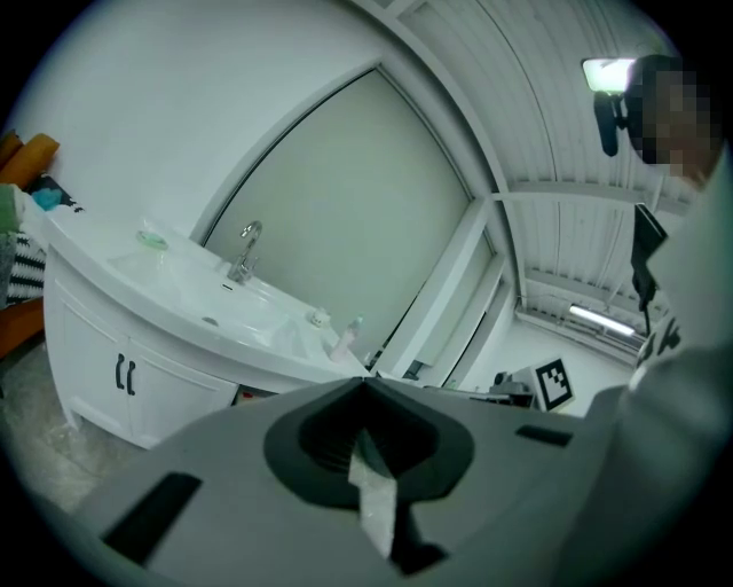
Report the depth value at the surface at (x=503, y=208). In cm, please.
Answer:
166.7
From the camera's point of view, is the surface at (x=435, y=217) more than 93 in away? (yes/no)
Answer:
no
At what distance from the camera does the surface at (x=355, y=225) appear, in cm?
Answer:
104.2
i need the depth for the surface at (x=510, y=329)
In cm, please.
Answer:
314.4
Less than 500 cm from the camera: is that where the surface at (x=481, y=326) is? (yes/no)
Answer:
yes
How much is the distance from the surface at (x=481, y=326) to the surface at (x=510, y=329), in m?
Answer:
1.430
